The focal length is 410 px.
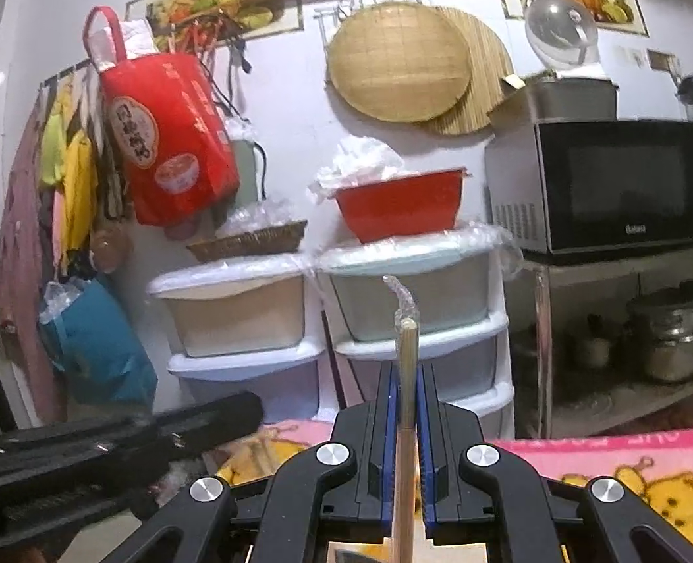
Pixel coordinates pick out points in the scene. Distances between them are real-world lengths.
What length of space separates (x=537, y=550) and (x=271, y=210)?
793 millimetres

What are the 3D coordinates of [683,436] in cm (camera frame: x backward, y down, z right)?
(-39.2, 22.7, 46.6)

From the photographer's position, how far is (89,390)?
0.95 m

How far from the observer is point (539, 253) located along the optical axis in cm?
76.7

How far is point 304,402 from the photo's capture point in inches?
31.92

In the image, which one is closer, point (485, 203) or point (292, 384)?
point (292, 384)

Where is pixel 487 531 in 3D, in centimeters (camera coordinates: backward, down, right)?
(-6.3, 4.8, 2.5)

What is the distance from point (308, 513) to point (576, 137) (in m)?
0.78

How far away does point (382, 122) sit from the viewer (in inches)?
39.51

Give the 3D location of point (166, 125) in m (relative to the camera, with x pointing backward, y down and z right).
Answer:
(-0.772, -0.331, -0.401)

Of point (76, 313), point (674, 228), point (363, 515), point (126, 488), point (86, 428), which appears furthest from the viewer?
point (76, 313)

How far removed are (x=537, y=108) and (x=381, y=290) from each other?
479 millimetres

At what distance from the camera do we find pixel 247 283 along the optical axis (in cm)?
72.9

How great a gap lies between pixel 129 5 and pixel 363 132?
0.94m

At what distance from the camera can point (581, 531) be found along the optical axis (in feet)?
0.18

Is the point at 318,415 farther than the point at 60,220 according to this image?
No

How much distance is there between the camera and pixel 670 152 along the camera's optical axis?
1.908 feet

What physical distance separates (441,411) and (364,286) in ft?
2.08

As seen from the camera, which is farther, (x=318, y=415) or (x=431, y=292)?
(x=318, y=415)

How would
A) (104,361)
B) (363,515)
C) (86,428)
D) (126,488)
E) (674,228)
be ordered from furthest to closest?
(104,361), (674,228), (86,428), (126,488), (363,515)

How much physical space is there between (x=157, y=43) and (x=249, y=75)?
1.156 feet

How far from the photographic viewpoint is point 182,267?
105.0 centimetres

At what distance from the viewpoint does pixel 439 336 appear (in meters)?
0.73
